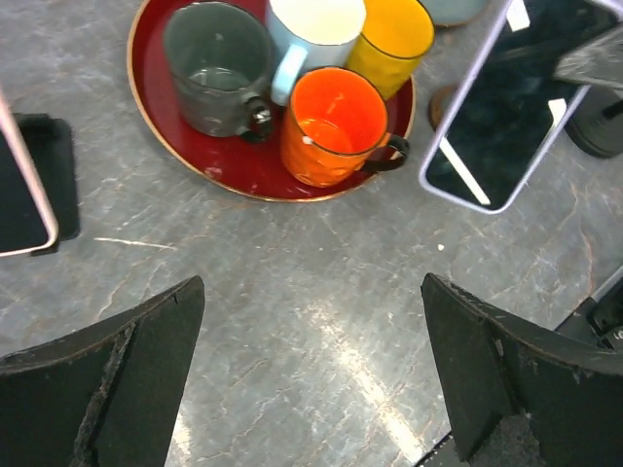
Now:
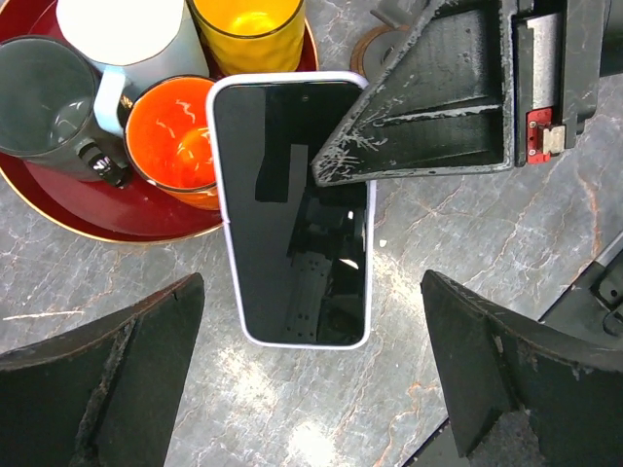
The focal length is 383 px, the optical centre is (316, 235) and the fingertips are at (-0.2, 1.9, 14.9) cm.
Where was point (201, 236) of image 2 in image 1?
[295, 207]
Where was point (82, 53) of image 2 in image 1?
[273, 29]
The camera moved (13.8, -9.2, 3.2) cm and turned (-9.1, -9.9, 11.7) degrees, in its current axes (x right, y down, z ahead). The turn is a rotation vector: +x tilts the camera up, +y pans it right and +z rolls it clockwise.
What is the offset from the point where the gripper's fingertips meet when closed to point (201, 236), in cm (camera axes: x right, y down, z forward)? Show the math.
In image 1: (295, 207)
Lens distortion: small
With the camera's turn undone = (295, 207) rotated by (9.1, 9.9, -11.7) degrees = (350, 143)
Shift in x = 350 - 201 = 149 px
Pixels from centre = 350 - 316 = 34 px
Depth = (focal length * move right - pixels from centre * move ahead) / shift = (383 * 13.8 - 34 * 3.2) / 149 = (5285.4 - 108.8) / 149 = 5176.6 / 149 = 34.7 cm
Right of the camera: about -10.6 cm
Down from the camera: about 0.1 cm
From the fingertips = (right, down, depth) - fingertips = (-10.6, 0.1, 34.7) - (-0.2, 1.9, 14.9) = (-10.4, -1.8, 19.8) cm
Is that point where the fingertips would close? no
